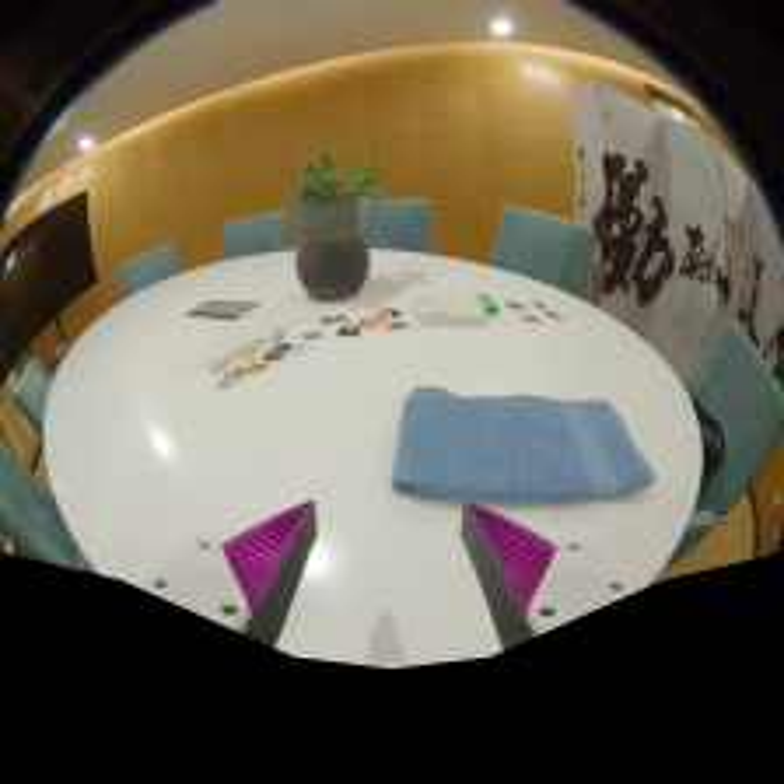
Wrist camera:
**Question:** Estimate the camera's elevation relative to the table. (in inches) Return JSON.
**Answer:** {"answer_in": 11.7}

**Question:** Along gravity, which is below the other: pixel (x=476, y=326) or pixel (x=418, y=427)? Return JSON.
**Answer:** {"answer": "pixel (x=476, y=326)"}

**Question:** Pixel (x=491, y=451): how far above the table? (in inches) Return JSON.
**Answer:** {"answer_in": 0.9}

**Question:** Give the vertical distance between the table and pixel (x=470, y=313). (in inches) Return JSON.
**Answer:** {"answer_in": 1.0}

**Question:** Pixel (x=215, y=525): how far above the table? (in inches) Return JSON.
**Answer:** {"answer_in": 0.0}

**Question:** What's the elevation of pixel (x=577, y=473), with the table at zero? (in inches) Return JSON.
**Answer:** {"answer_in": 0.7}

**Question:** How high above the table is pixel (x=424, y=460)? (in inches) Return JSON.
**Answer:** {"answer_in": 1.1}

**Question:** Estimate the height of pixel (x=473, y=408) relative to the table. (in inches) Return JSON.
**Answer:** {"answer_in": 0.7}

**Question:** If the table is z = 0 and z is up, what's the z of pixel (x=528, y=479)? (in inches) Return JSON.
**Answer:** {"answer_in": 0.8}

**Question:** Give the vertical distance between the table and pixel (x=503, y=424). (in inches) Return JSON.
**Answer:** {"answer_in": 0.7}

